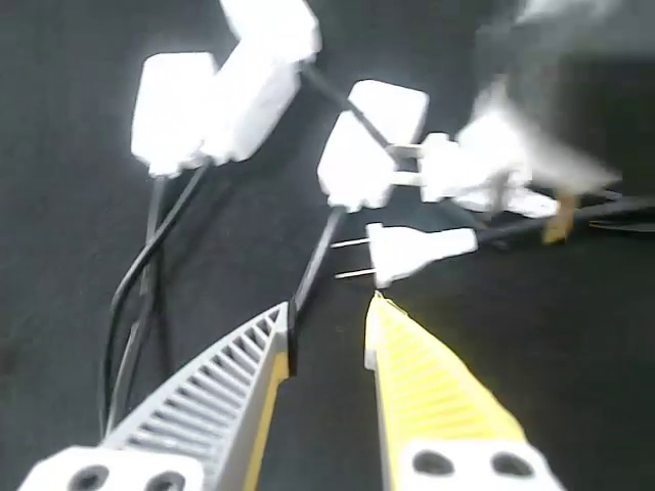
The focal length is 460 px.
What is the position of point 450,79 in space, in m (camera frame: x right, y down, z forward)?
(0.063, -0.076, 0.219)

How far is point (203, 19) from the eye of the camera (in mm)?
254

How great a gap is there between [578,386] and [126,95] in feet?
0.784

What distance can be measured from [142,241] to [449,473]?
168 millimetres

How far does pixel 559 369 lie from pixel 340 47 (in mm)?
175

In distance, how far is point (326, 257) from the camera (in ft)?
0.611

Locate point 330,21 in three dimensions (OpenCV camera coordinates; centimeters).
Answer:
(0.7, -11.3, 24.2)

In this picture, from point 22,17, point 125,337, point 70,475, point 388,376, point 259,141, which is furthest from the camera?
point 22,17

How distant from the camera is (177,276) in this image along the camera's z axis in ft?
0.644

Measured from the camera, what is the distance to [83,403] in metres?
0.180

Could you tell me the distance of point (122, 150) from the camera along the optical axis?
226 mm

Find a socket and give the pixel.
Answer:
(374, 143)

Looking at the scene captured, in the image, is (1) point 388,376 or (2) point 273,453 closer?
(1) point 388,376

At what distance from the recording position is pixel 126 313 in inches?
7.57

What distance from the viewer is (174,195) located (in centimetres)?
21.2

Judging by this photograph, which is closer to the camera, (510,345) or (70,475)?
(70,475)

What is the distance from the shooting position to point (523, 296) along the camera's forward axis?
0.579ft

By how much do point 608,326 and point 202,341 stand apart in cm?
15.2
